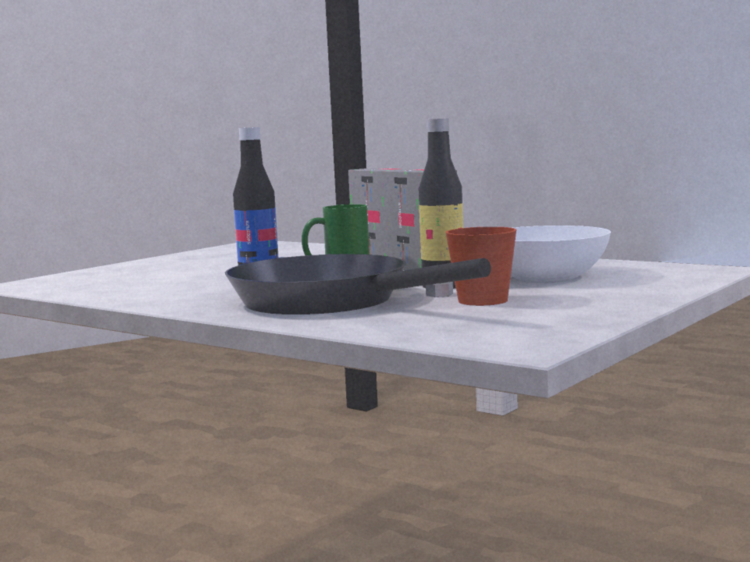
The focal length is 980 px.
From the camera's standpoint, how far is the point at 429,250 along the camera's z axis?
1.34m

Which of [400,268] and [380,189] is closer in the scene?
[400,268]

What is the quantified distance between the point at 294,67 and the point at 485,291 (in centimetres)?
360.1

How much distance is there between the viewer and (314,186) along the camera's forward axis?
4741mm

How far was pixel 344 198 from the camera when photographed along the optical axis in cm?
305.4

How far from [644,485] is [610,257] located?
3418mm

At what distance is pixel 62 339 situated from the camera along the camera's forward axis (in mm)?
4253

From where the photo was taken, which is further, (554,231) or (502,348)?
(554,231)

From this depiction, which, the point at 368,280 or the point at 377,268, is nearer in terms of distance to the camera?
the point at 368,280

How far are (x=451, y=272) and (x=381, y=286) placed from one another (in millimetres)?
117

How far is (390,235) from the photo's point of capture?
1.54 m

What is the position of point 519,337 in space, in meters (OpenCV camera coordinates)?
(0.153, 0.060, 1.030)

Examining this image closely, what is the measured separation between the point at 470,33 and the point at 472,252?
4.08m

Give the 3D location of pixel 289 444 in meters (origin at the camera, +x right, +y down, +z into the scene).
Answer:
(-0.250, 0.479, 2.858)

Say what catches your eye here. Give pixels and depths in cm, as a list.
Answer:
- pan (337,289): 119.0 cm
- nut (440,289): 128.0 cm

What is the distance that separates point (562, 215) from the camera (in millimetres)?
5495

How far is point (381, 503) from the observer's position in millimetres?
2384

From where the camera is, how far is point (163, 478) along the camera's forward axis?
8.631 feet
